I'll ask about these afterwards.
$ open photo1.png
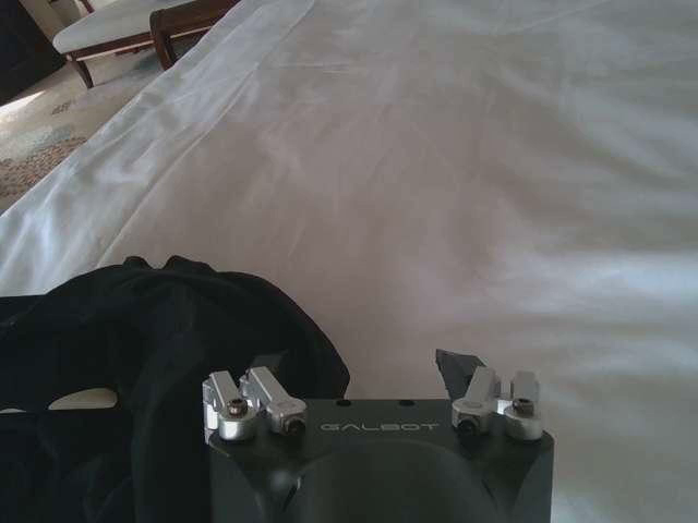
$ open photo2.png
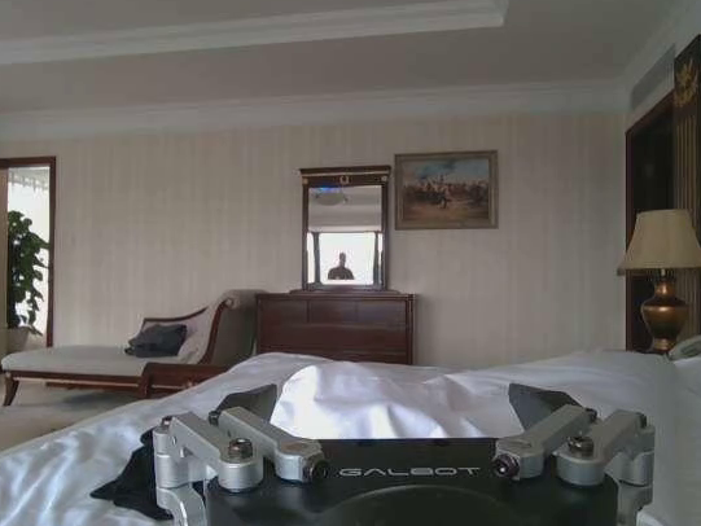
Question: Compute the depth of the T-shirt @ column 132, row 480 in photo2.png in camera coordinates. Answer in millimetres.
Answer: 771 mm

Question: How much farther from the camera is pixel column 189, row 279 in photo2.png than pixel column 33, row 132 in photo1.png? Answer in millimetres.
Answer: 1479 mm

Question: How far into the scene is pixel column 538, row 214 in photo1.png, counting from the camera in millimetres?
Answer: 289 mm

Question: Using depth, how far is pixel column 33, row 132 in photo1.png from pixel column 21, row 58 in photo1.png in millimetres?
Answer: 1577 mm

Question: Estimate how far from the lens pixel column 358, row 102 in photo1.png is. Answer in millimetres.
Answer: 464 mm

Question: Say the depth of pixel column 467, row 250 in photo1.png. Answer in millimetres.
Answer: 286 mm

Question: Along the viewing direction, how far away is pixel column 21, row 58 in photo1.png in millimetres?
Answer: 3894 mm

